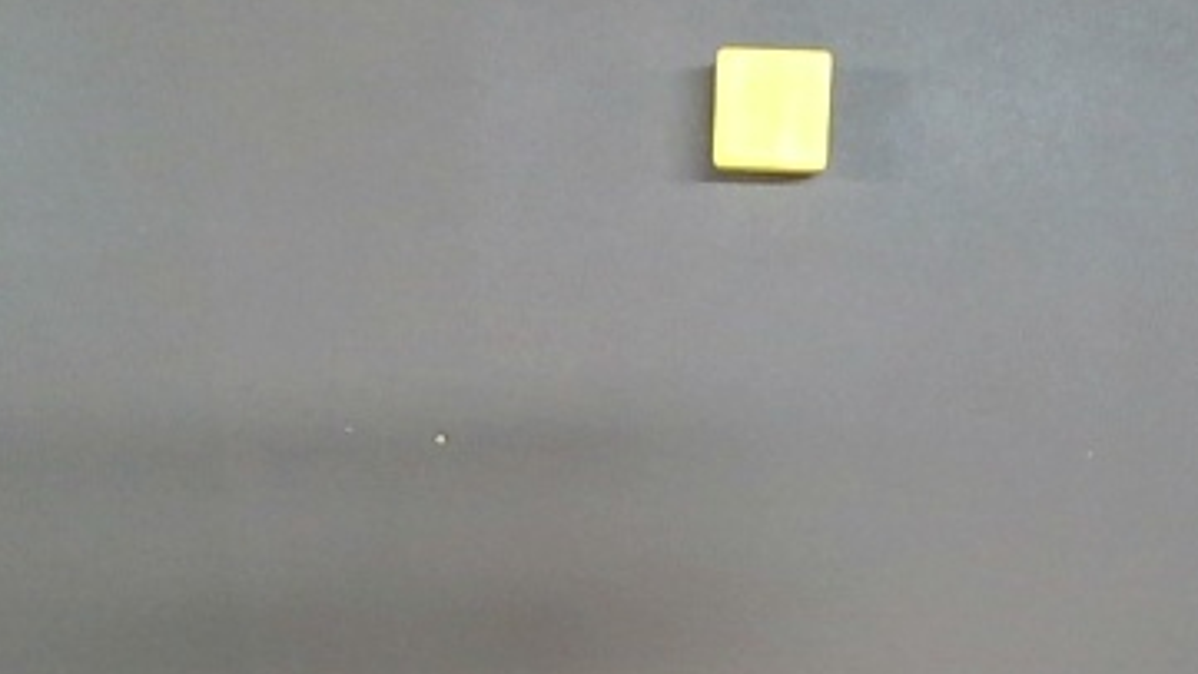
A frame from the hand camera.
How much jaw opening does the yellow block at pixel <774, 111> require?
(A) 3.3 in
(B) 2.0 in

B

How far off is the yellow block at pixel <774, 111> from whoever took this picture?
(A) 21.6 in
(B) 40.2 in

A

